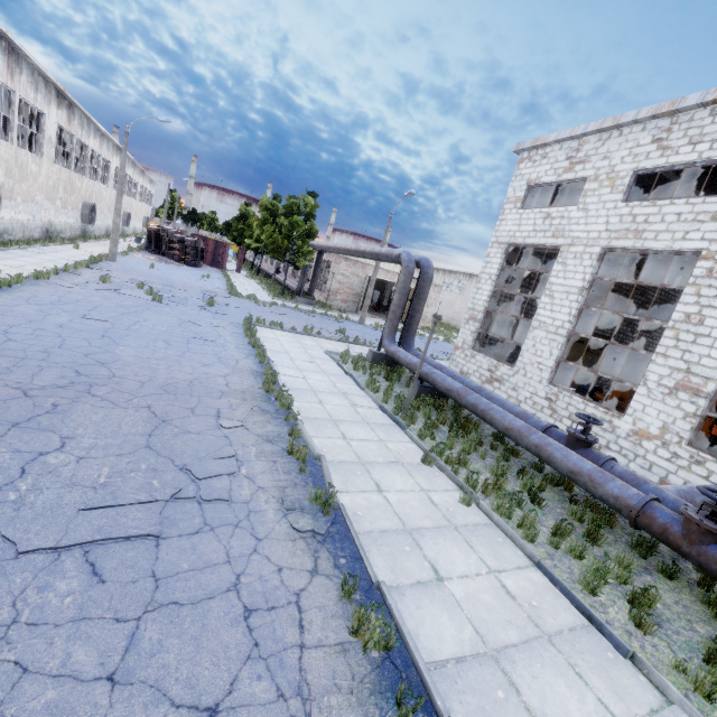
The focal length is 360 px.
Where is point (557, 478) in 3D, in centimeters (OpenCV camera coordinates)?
(503, 305, 907)

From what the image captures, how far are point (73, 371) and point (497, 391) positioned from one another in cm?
1463

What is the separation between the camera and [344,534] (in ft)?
18.0

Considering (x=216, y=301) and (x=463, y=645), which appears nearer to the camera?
(x=463, y=645)

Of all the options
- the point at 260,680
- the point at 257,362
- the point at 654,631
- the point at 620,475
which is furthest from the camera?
the point at 257,362

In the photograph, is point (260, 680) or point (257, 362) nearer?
point (260, 680)

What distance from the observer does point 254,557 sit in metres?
4.64

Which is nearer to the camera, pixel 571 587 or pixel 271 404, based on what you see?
pixel 571 587

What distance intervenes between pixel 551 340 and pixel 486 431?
15.6 ft

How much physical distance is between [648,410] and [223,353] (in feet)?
43.9

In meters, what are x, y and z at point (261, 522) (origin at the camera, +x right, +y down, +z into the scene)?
(-1.42, 2.41, 5.25)

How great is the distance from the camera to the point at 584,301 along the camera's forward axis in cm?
1290

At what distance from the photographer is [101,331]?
36.7 feet

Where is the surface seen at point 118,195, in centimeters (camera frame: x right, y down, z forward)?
(-1633, -1108, 2436)

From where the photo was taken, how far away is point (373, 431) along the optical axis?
372 inches

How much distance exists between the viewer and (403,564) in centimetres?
523

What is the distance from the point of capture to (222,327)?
15.8 meters

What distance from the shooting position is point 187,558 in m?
4.36

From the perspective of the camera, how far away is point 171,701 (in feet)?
9.90

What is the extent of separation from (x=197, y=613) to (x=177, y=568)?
2.11 feet

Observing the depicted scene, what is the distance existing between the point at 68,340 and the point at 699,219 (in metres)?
17.9

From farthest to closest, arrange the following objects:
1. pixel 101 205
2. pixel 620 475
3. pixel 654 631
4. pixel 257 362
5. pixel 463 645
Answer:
pixel 101 205 → pixel 257 362 → pixel 620 475 → pixel 654 631 → pixel 463 645

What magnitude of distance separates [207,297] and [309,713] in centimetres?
2090
